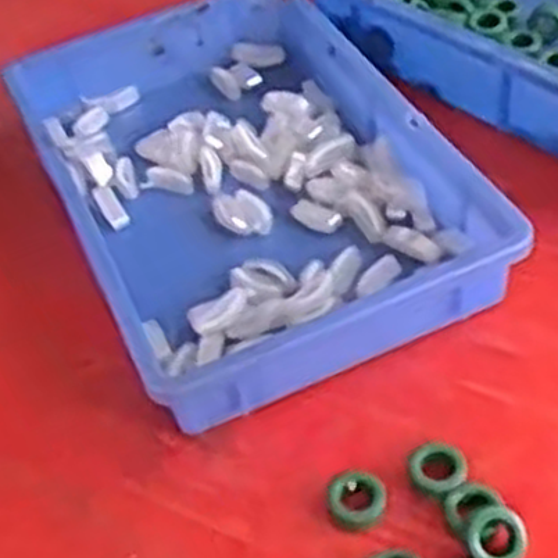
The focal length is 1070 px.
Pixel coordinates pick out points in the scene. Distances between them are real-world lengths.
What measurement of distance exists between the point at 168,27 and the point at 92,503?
15.54 inches

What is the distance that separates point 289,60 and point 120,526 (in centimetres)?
42.1

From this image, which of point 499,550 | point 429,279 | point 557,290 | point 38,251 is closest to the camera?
point 499,550

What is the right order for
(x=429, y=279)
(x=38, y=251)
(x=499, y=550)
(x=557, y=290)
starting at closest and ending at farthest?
1. (x=499, y=550)
2. (x=429, y=279)
3. (x=557, y=290)
4. (x=38, y=251)

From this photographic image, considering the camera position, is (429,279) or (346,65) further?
(346,65)

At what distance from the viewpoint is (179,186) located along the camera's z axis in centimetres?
75.9

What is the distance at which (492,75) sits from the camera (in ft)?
2.446

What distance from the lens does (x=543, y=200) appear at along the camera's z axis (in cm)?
74.3

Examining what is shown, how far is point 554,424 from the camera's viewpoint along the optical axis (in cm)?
60.3

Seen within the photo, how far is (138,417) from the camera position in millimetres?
635

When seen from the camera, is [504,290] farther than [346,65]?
No

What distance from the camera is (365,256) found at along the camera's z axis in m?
0.697

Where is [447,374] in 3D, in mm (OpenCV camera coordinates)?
(99, 55, 632)

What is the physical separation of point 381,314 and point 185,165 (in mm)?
241

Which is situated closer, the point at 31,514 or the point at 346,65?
the point at 31,514

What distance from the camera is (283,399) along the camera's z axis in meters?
0.634

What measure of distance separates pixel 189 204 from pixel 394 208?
14.6cm

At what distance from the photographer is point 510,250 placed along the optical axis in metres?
0.619

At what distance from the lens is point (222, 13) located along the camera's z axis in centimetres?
83.7

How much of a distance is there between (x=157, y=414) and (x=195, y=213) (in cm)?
17.1

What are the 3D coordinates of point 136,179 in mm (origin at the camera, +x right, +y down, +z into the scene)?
(-103, -72, 770)

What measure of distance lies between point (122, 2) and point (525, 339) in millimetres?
589

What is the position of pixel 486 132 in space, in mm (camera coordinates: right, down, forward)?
(156, -110, 798)
